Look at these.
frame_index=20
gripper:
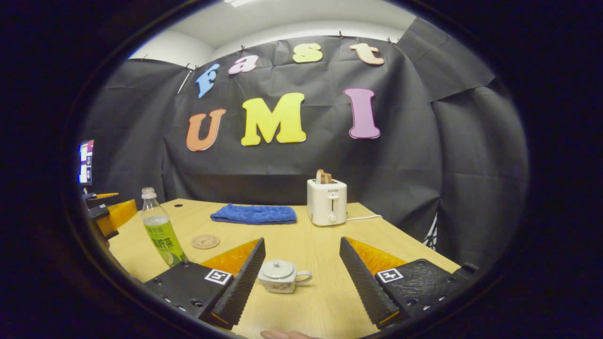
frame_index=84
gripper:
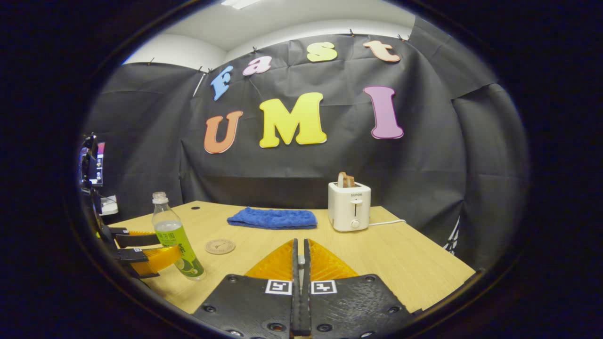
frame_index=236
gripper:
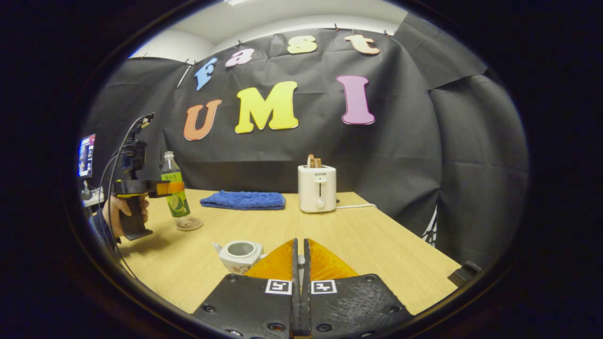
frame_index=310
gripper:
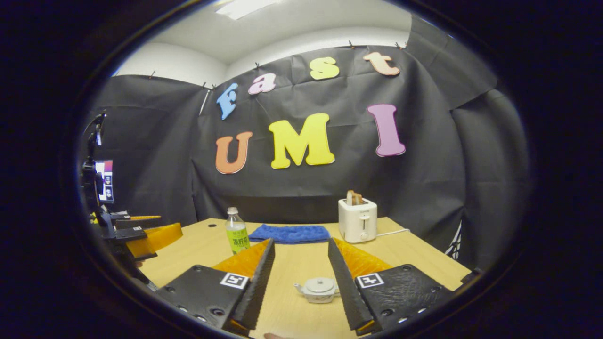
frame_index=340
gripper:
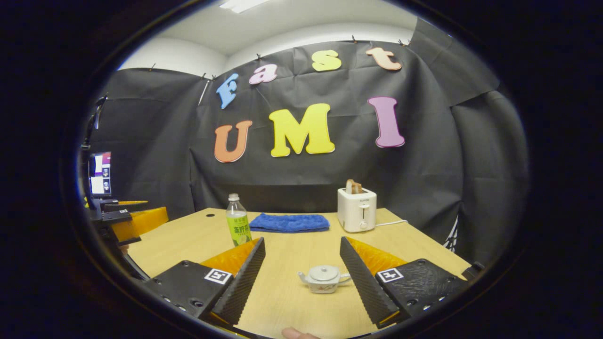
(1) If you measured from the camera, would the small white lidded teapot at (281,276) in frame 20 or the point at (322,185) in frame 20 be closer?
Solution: The small white lidded teapot at (281,276) in frame 20 sits closer.
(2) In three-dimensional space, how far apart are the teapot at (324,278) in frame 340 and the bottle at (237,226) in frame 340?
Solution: Just about 27.2 cm.
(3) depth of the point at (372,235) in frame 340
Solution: I'd estimate 47.7 cm.
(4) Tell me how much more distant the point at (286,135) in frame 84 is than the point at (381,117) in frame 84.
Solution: Depth difference is 13.8 cm.
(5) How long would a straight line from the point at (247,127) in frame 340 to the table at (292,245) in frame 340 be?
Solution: I get 80.7 cm.
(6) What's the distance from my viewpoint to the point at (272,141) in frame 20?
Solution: Close to 74.2 cm.
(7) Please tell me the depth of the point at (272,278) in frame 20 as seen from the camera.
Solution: About 16.8 cm from the camera.
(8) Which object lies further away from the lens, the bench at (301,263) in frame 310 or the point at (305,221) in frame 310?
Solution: I think the point at (305,221) in frame 310.
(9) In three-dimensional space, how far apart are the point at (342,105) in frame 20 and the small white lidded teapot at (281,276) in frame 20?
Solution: About 80.6 cm apart.
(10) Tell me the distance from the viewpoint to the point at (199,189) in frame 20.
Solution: Depth: 76.3 cm.
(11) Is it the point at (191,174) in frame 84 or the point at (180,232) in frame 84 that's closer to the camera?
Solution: The point at (180,232) in frame 84 is in front.
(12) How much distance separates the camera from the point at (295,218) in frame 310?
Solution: Its depth is about 78.9 cm.
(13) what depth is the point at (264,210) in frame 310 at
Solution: That's 81.6 cm.
